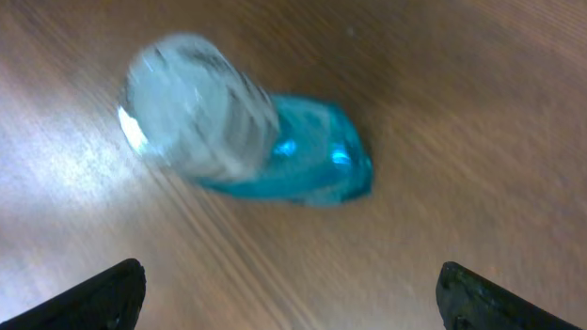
The distance between the lens and the point at (x=487, y=209) is 0.200 m.
The distance between the lens and the point at (x=259, y=29) is 0.272 m.
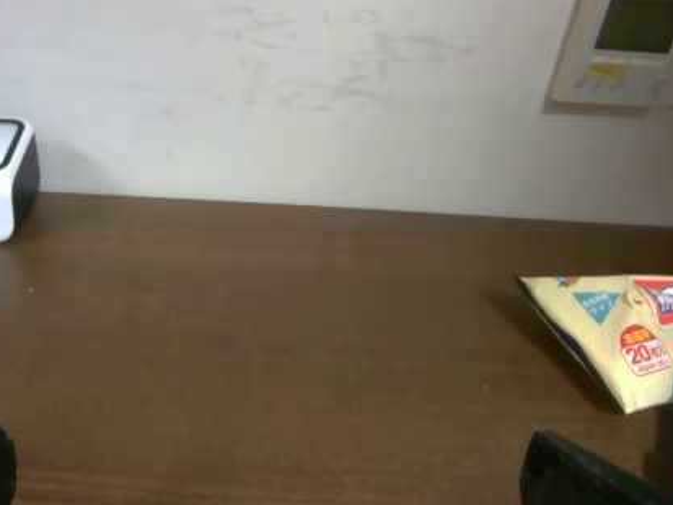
The distance between the lens and the point at (x=300, y=248) is 0.535 m.
The distance between the lens and the point at (x=206, y=334) is 0.390 m.
